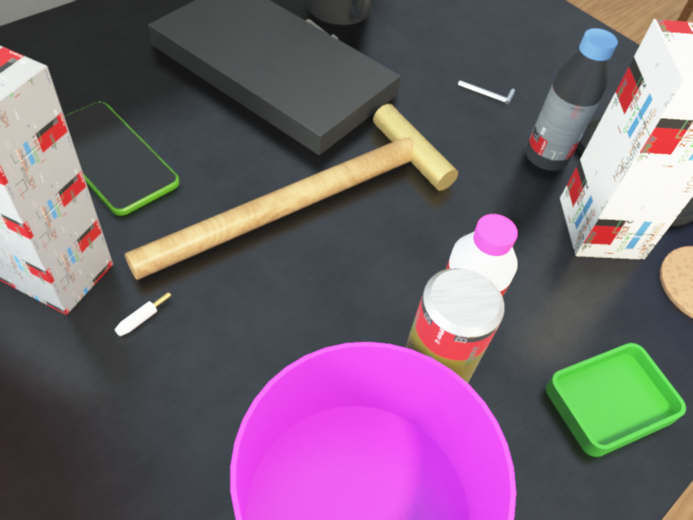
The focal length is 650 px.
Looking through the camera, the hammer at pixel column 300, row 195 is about 61.0 cm away.
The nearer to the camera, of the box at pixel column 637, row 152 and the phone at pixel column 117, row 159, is the box.
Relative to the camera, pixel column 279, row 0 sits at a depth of 83.6 cm.
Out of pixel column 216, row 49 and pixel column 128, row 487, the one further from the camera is pixel column 216, row 49.
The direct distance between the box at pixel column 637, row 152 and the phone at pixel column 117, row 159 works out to 46.9 cm.
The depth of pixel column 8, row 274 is 53.2 cm.
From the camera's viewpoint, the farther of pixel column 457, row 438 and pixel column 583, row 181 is pixel column 583, row 181.
